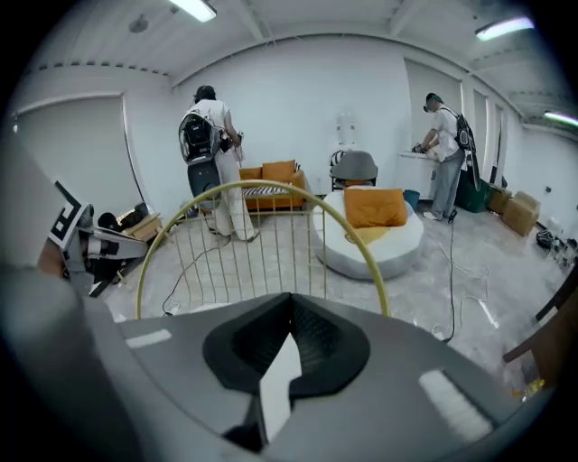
- Euclidean the surface at (405, 284)–the surface at (305, 265) (cm): 73.4
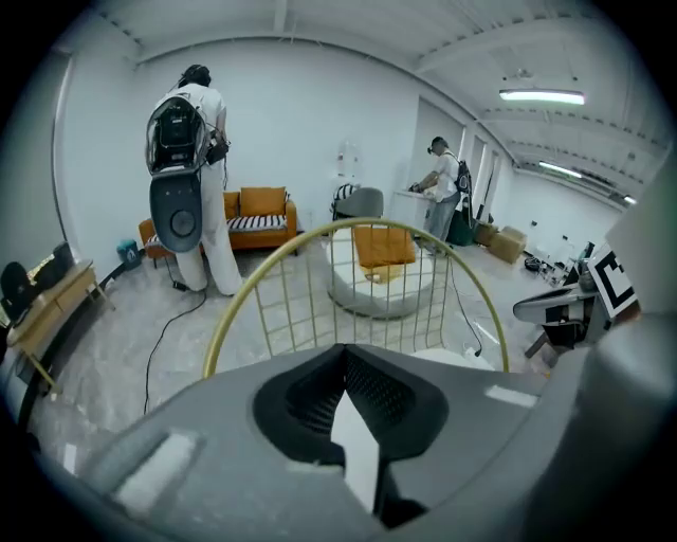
- Euclidean the surface at (252, 360)–the surface at (323, 150) (cm): 216.5
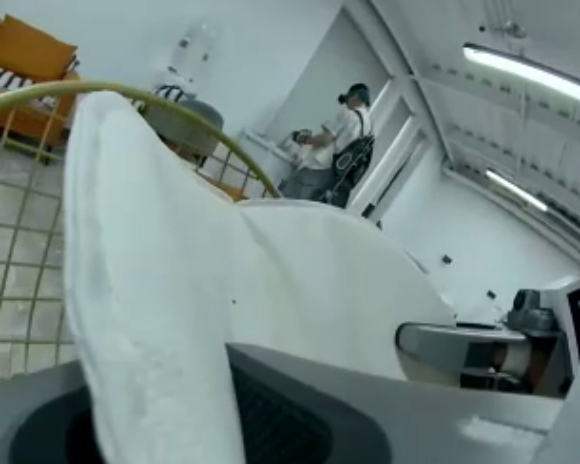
- Euclidean the surface at (291, 29)–the surface at (280, 78) (cm): 46.0
